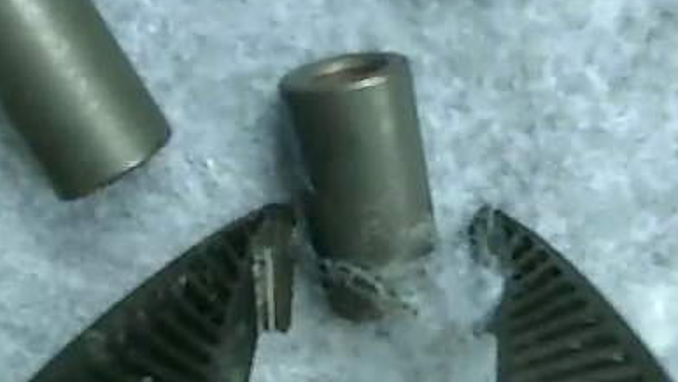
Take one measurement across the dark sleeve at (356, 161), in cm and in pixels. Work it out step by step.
True size ≈ 3.6 cm
Opposite edges: (339, 55), (381, 316)
Apparent size = sqrt((381 - 339)^2 + (316 - 55)^2) = 264 px
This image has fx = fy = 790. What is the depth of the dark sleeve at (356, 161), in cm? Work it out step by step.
Depth = focal length * true size / apparent size = 790 * 3.6 / 264 = 10.8 cm
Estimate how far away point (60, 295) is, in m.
0.123
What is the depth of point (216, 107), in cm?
11.5
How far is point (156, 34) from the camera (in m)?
0.112
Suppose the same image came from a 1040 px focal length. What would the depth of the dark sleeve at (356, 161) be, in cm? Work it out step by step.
Depth = focal length * true size / apparent size = 1040 * 3.6 / 264 = 14.2 cm
